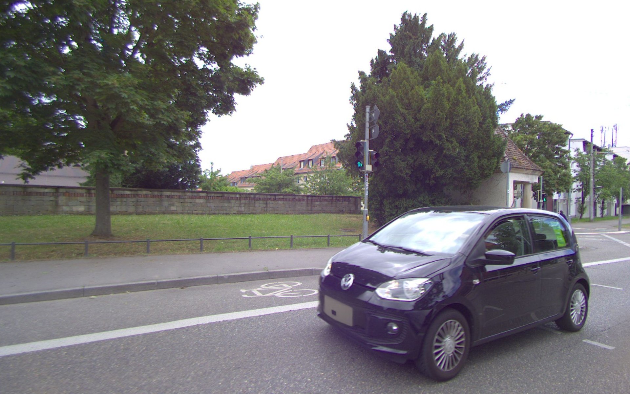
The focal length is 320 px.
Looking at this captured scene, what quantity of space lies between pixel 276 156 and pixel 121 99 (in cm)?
7416

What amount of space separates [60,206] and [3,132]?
820 centimetres

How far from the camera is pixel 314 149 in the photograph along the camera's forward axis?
6627 cm

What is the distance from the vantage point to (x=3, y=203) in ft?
43.5

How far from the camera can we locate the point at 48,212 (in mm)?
12407

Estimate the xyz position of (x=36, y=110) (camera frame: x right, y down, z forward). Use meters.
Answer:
(-7.60, -2.31, 8.76)

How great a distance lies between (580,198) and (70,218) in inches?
2065

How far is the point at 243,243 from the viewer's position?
8.84 meters

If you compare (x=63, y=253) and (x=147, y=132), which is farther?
(x=147, y=132)

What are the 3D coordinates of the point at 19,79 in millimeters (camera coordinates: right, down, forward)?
(-5835, -2263, 6333)

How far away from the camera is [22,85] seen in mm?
6830

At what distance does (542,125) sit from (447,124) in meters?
22.7

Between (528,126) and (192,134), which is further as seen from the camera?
(528,126)

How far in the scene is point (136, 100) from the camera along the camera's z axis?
685 cm

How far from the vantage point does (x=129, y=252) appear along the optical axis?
281 inches

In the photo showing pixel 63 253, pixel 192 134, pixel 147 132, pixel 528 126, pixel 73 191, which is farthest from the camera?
pixel 528 126

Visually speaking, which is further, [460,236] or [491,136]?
[491,136]

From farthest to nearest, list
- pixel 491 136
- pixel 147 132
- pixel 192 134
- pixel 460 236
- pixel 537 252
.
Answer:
pixel 491 136, pixel 192 134, pixel 147 132, pixel 460 236, pixel 537 252

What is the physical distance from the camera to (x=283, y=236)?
10.6 m

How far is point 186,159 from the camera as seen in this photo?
1755 cm

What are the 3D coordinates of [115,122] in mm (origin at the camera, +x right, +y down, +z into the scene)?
(-5824, -2124, 9320)

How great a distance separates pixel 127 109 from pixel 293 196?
48.2ft

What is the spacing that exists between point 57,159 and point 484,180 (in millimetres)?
16279
